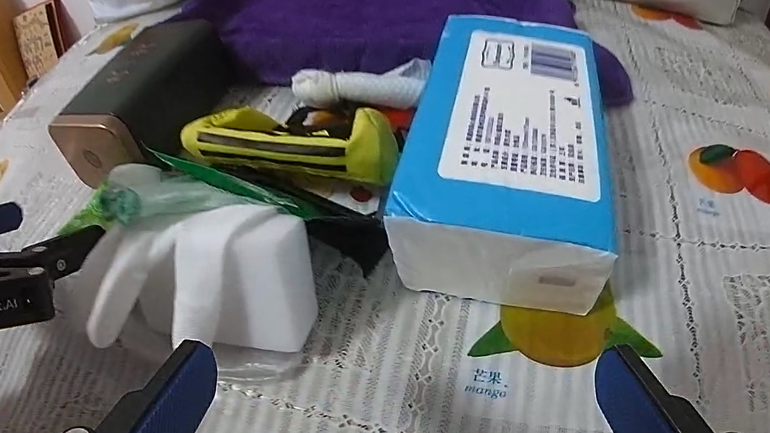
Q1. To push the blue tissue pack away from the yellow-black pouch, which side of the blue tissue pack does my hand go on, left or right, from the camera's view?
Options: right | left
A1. left

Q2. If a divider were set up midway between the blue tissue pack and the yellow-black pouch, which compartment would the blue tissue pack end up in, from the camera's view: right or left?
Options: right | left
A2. right

